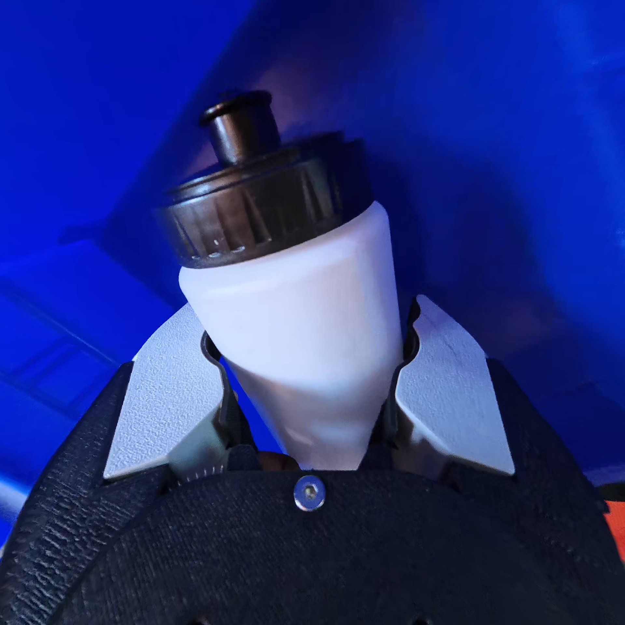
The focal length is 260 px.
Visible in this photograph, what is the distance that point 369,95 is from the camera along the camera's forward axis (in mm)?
106

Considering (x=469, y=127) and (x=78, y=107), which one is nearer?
(x=78, y=107)

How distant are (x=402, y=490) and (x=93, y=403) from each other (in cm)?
8.0

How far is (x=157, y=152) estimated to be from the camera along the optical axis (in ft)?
0.408

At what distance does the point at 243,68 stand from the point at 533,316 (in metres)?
0.189

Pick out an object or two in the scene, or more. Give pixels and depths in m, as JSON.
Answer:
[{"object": "white plastic bottle", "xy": [297, 338], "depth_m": 0.074}]

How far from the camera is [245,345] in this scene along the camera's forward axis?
3.11 inches

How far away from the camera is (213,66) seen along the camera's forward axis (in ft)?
0.347

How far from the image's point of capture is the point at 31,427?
0.325 feet

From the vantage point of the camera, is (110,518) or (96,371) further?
(96,371)

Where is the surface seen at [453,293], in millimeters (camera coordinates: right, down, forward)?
(79, -10, 147)

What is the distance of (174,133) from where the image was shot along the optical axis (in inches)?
4.70

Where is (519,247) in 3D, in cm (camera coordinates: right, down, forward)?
(10.3, -3.2, 13.0)

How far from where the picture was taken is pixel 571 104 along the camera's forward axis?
0.235ft

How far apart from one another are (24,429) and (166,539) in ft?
0.325

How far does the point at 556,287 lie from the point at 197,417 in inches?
6.87

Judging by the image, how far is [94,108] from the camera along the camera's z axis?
87 mm

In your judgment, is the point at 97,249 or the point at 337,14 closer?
the point at 337,14
